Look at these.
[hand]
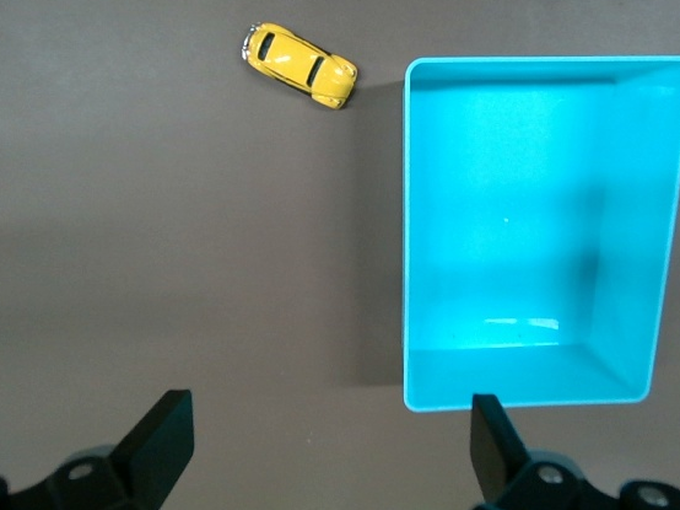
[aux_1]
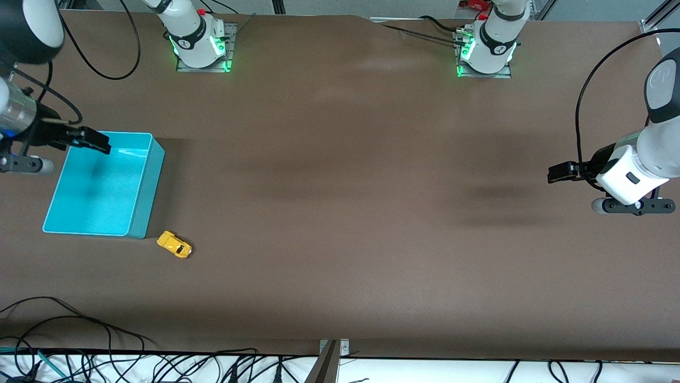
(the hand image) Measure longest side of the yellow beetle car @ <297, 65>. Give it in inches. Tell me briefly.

Around 4.4 inches, longest side.

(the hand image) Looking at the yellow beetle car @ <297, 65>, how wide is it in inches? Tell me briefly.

That'd be about 1.7 inches.

